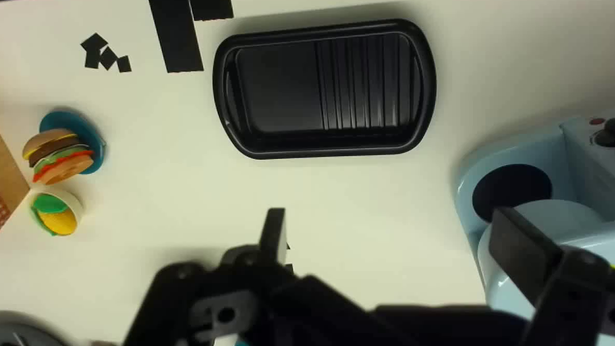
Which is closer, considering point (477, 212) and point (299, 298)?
point (299, 298)

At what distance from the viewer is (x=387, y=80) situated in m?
0.444

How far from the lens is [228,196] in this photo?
569 mm

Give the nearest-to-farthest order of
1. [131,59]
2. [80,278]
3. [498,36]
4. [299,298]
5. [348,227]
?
[299,298]
[498,36]
[131,59]
[348,227]
[80,278]

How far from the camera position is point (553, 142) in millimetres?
409

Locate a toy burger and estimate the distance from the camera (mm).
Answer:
(60,155), 522 mm

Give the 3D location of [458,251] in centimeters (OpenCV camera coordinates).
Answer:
(21.7, 11.3, 54.4)

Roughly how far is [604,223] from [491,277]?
91 mm

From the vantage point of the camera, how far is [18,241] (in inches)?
27.56

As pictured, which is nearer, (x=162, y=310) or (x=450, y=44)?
(x=162, y=310)

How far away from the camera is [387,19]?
411mm

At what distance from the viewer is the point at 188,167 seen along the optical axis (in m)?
0.558

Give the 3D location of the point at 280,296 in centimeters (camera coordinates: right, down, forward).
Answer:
(-0.6, 3.0, 9.2)

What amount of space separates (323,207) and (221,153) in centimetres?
16.3

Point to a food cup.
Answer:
(57, 213)

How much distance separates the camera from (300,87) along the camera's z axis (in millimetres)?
471

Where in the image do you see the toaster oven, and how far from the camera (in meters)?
(601,166), 0.333 meters

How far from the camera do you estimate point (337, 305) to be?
0.292 feet

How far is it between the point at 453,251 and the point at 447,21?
0.315 metres

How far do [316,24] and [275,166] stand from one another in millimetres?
195
